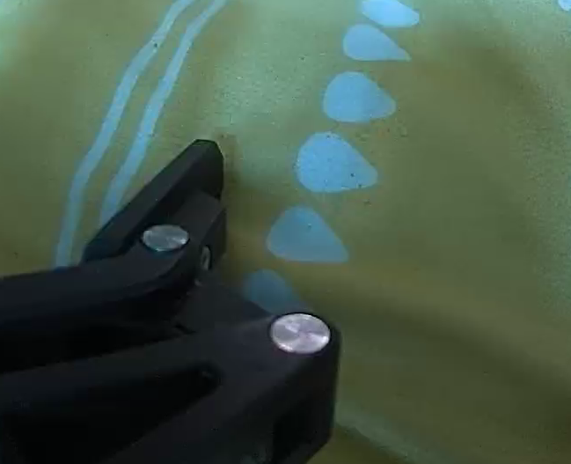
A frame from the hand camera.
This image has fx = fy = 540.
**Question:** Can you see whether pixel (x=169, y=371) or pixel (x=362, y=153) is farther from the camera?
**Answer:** pixel (x=362, y=153)

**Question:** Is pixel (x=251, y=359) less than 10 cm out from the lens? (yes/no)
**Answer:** yes

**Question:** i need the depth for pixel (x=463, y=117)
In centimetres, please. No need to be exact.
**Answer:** about 15 cm

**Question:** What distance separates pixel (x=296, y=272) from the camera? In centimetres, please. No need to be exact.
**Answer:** about 13 cm

